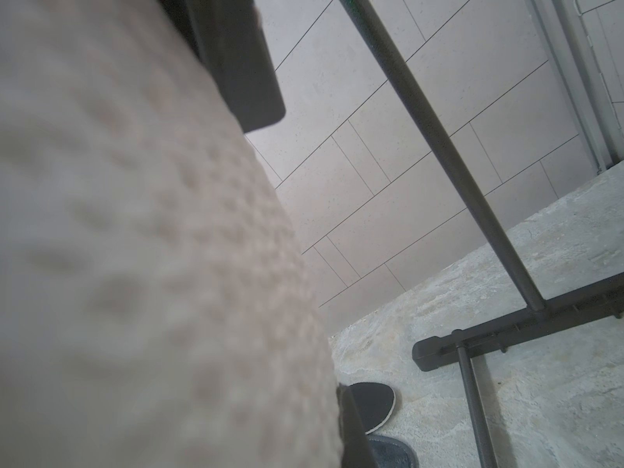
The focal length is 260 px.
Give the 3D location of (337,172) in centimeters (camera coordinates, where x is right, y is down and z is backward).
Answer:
(5.2, -10.9, -51.5)

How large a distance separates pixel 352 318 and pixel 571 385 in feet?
1.422

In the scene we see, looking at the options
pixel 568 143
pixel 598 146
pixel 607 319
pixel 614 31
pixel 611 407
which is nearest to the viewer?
pixel 611 407

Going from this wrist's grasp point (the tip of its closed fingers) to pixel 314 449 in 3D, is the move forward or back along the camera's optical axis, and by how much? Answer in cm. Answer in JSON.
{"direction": "back", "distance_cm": 3.5}

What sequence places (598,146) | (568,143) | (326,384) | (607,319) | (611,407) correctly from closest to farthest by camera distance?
(326,384)
(611,407)
(607,319)
(598,146)
(568,143)

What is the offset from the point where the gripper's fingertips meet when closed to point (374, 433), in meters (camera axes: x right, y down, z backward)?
(0.080, 0.195, -0.244)

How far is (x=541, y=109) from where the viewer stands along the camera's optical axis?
0.411m

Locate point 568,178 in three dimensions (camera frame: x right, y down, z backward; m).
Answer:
(0.443, -0.088, -0.433)

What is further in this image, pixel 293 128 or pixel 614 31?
pixel 293 128

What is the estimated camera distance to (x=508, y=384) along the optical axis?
26.5 centimetres

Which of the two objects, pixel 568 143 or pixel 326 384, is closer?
pixel 326 384

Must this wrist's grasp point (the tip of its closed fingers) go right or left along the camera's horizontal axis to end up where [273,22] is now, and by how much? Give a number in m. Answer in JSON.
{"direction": "left", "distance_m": 0.067}

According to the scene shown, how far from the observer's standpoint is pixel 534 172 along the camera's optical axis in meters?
0.445

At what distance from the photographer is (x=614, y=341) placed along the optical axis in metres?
0.229

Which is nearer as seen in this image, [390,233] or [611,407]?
[611,407]

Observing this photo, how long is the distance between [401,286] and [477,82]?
14.91 inches

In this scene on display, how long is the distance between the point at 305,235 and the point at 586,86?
1.644 feet

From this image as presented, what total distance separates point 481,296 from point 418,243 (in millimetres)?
179

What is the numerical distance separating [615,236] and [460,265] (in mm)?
189

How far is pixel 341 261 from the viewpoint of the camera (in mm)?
584

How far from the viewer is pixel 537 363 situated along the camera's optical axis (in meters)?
0.260

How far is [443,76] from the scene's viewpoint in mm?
424

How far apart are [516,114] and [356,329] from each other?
0.456m

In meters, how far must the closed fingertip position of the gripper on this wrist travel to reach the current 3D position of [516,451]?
0.261

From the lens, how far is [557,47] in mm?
363

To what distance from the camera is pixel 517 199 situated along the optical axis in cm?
46.5

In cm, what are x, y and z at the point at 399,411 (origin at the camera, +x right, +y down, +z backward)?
(11.8, 22.2, -33.4)
